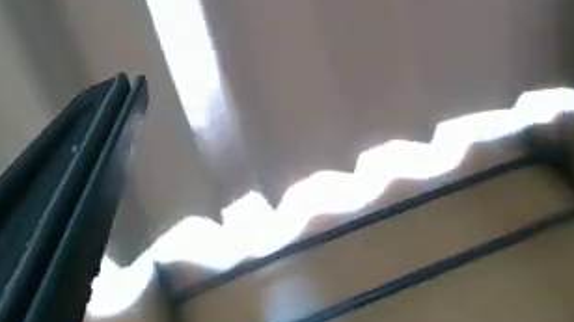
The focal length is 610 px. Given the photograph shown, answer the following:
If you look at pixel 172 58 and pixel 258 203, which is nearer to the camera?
pixel 172 58

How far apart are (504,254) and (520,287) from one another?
0.069m

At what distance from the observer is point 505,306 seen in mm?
932

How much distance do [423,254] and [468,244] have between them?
7.8 centimetres

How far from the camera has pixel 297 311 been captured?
39.50 inches

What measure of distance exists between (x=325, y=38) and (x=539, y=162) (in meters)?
0.494

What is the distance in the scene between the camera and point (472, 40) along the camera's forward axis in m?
1.116

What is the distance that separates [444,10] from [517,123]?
33.7cm

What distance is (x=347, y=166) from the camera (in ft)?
3.859

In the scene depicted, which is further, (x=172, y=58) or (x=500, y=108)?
(x=500, y=108)

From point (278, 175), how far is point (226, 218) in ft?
0.409

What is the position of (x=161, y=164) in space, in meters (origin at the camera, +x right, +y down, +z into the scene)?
(-0.220, 0.004, 1.083)

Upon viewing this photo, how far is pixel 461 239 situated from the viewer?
3.448 feet

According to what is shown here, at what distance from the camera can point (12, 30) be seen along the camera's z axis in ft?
2.757

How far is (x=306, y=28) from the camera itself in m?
0.993

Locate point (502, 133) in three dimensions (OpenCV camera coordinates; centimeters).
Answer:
(45.1, -6.0, 124.5)

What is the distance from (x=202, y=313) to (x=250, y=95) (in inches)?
14.70

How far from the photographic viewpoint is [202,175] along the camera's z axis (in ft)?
3.544

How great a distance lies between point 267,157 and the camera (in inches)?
43.31

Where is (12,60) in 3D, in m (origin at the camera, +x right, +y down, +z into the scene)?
(-0.392, -0.146, 0.875)
